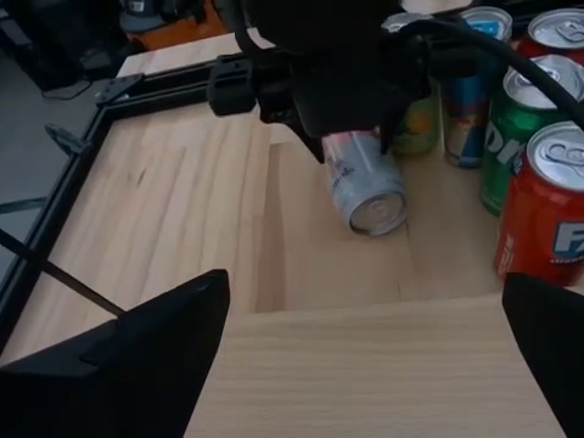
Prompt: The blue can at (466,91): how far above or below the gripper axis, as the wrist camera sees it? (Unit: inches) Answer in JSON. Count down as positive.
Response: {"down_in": -1.8}

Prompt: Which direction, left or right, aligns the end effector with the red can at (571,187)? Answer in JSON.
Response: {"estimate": "right"}

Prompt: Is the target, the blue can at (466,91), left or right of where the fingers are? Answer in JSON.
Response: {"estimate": "right"}

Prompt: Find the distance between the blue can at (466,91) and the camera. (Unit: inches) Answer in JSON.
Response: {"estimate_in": 12.4}

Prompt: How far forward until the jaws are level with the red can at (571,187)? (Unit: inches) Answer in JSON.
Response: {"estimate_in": 4.4}

